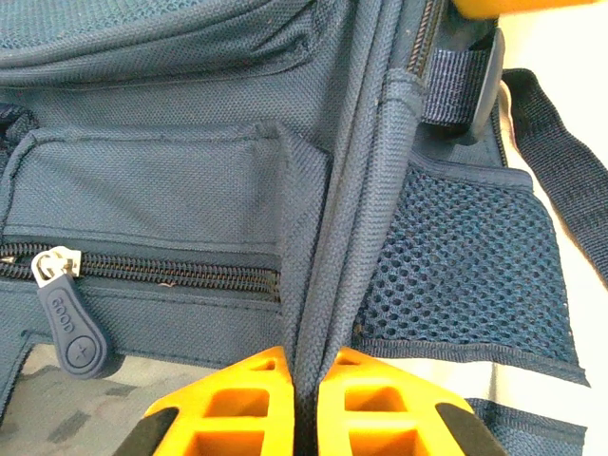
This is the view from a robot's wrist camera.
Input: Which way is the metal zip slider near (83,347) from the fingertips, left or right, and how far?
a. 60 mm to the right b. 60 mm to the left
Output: b. 60 mm to the left
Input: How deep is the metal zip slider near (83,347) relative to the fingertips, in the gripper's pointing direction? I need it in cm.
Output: 0.6 cm
